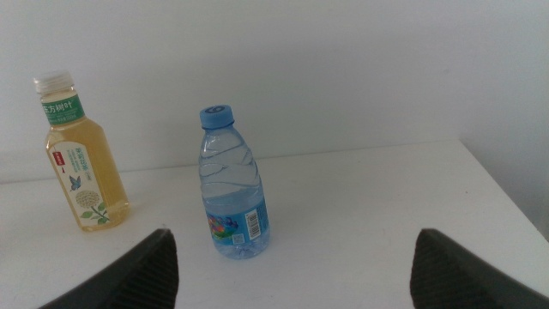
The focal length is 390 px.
(1) The bottle at (x=232, y=187): still ahead of the fingertips after they advance 10 cm in the direction they face?
Solution: yes
(2) side-to-side offset of the bottle at (x=232, y=187) from fingertips
Solution: It comes to 5.0 cm to the left.
